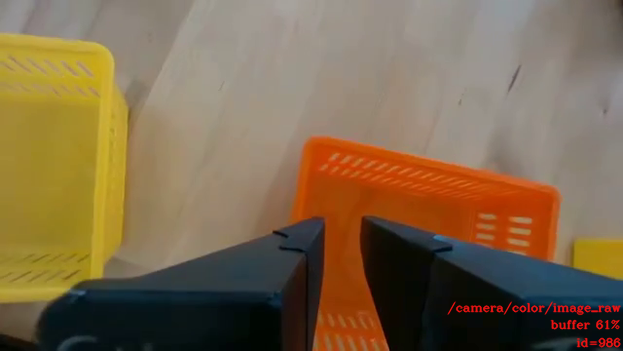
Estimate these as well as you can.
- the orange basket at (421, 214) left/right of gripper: right
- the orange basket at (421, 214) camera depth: 22.3 centimetres
